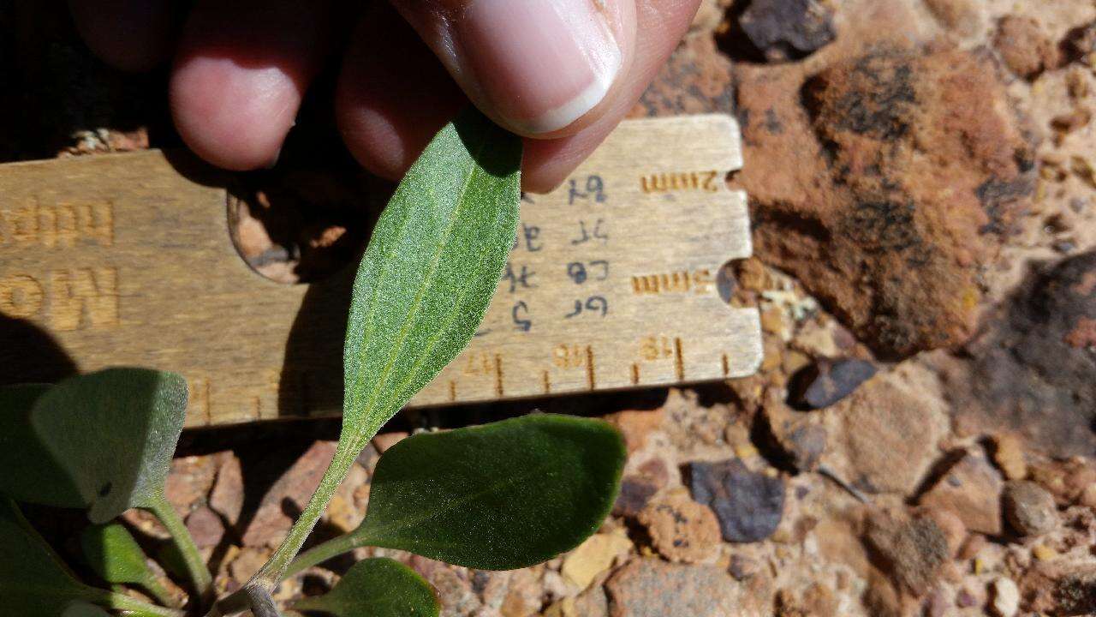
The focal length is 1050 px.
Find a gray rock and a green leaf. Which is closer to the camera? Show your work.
Gray rock: at (739, 499), depth ≈ 12.7 cm
Green leaf: at (429, 269), depth ≈ 10.4 cm
Comparison: 10.4 < 12.7
Answer: green leaf
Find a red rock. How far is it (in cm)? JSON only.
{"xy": [885, 187], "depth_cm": 13.1}
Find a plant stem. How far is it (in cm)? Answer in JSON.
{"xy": [308, 515], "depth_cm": 10.4}
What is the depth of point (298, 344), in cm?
12.1
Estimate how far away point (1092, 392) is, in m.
0.13
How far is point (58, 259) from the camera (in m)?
0.12
